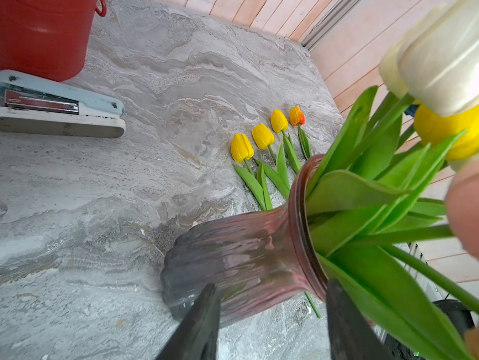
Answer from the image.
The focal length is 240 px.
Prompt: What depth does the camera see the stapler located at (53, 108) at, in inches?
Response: Approximately 9.2 inches.

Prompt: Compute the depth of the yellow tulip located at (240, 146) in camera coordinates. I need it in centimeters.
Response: Maybe 39.1 centimeters.

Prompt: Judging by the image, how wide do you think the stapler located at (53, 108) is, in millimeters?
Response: Best guess: 49 millimeters.

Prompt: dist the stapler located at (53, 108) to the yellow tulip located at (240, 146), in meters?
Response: I get 0.227 meters.

